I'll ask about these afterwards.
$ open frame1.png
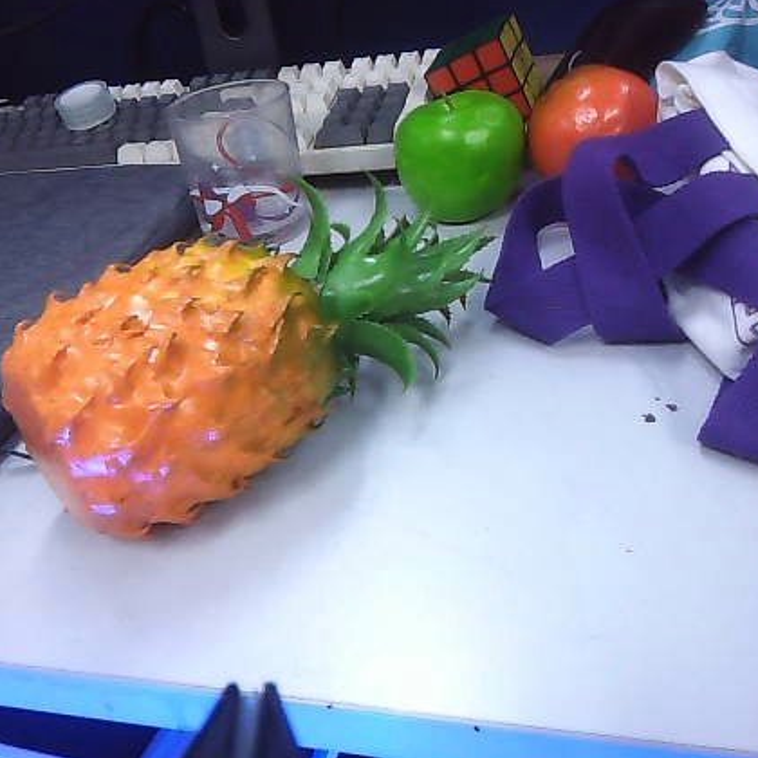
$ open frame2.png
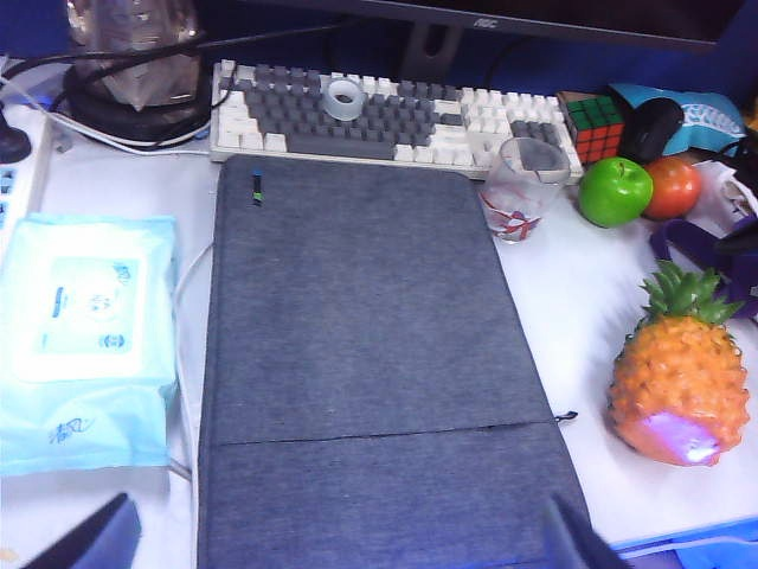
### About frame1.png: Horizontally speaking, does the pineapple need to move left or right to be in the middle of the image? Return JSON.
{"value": "right"}

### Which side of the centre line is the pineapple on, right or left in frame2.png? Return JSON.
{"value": "right"}

